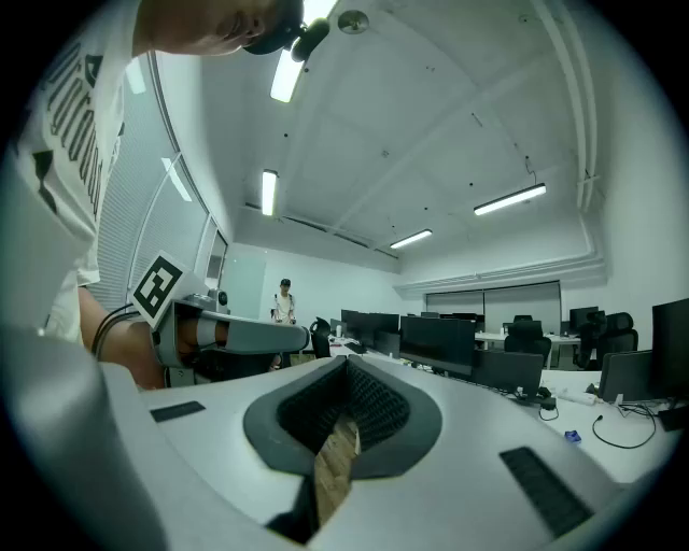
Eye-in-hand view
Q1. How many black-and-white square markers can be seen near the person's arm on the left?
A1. Just one

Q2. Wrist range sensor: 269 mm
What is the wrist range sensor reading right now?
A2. The wrist range sensor reads 269 mm.

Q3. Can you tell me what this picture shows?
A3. A fisheye view from a gripper shows its dark jaws holding a brownish piece in an office with desks, monitors and chairs, with one person close by on the left and another standing farther back.

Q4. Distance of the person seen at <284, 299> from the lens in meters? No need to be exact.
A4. 2.5

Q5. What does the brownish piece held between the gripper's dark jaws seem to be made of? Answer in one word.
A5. Wood

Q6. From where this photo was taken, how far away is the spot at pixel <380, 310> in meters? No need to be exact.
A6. 4.9

